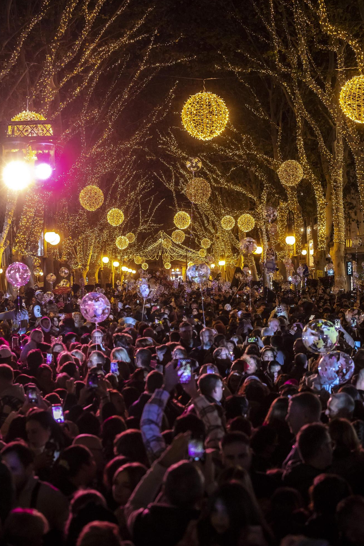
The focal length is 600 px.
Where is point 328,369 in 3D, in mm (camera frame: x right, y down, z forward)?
(1571, 1043, 6412)

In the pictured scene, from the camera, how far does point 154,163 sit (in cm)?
4188

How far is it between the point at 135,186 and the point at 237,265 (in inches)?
494

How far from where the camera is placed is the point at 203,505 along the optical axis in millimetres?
3113

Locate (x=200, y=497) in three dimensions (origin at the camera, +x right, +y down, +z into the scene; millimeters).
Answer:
(94, 1154, 3068)

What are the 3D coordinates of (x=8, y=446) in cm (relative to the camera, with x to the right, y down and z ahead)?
(-112, 112, 383)

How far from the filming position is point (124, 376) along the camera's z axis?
752cm

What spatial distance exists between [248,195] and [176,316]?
66.6ft

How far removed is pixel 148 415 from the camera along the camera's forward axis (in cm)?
436

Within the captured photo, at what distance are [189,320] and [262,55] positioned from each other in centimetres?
1302

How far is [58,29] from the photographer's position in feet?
52.8

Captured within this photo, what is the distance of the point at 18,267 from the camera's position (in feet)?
48.8

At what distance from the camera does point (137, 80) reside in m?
23.7

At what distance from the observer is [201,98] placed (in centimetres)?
1456

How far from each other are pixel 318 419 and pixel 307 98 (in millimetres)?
21634

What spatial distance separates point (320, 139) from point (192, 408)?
1882cm

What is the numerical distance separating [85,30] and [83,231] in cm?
2320

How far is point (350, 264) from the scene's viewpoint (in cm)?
3751

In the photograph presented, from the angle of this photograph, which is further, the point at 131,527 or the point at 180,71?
the point at 180,71

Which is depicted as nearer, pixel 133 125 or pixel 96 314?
pixel 96 314

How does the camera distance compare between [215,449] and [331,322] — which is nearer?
[215,449]

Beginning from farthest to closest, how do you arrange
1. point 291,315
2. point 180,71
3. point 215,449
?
point 180,71 > point 291,315 > point 215,449

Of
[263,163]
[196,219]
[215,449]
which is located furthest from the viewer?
[196,219]
